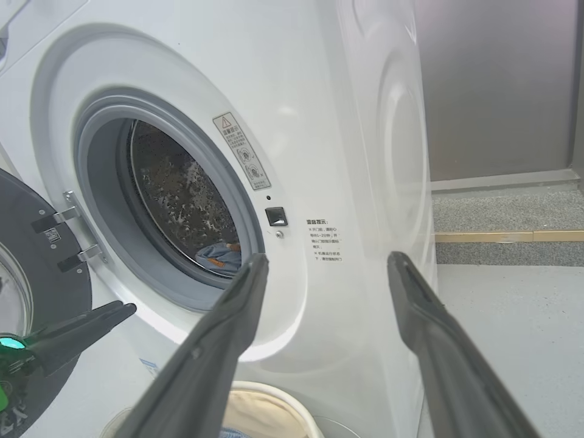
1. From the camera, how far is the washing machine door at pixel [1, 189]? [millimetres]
478 millimetres.
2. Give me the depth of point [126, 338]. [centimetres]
69.6 centimetres.
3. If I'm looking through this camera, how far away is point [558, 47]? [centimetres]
75.9 centimetres.
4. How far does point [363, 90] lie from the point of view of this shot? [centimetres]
28.6 centimetres.
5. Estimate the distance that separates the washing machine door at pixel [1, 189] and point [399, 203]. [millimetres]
585 millimetres.
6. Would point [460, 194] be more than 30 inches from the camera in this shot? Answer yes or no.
Yes.
